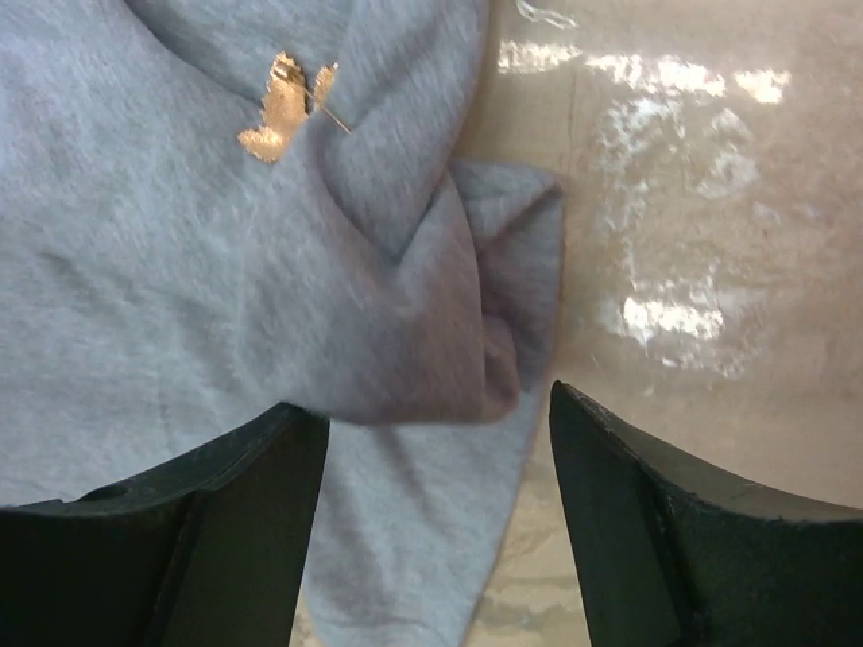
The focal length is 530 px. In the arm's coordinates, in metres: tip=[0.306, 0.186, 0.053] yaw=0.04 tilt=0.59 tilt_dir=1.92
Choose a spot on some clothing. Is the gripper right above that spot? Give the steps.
Clothing: pixel (445, 310)
Where the gripper would land: (437, 395)
Gap right in the picture ~ 0.003 m
Gap up in the picture ~ 0.025 m
Picture right, in the arm's axes = (cos(yaw), sin(yaw)) = (cos(0.04), sin(0.04)) = (0.999, 0.040)
Picture up, in the arm's axes = (-sin(yaw), cos(yaw)) = (-0.040, 0.999)
Move = gap right * picture right + gap up * picture up = 0.003 * (0.999, 0.040) + 0.025 * (-0.040, 0.999) = (0.002, 0.025) m
Target = tip + move = (0.306, 0.186) + (0.002, 0.025) = (0.308, 0.211) m
Length of the move = sqrt(0.002**2 + 0.025**2) = 0.025 m
Lined up (within 0.02 m)? 0.025 >= 0.02, so no
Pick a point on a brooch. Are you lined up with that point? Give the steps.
Brooch: pixel (285, 109)
Where the gripper would land: (437, 395)
Gap right in the picture ~ -0.049 m
Gap up in the picture ~ 0.077 m
Picture right, in the arm's axes = (cos(yaw), sin(yaw)) = (cos(0.04), sin(0.04)) = (0.999, 0.040)
Picture up, in the arm's axes = (-sin(yaw), cos(yaw)) = (-0.040, 0.999)
Move = gap right * picture right + gap up * picture up = -0.049 * (0.999, 0.040) + 0.077 * (-0.040, 0.999) = (-0.052, 0.075) m
Target = tip + move = (0.306, 0.186) + (-0.052, 0.075) = (0.254, 0.261) m
Length of the move = sqrt((-0.052)**2 + 0.075**2) = 0.091 m
Lined up (within 0.02 m)? 0.091 >= 0.02, so no
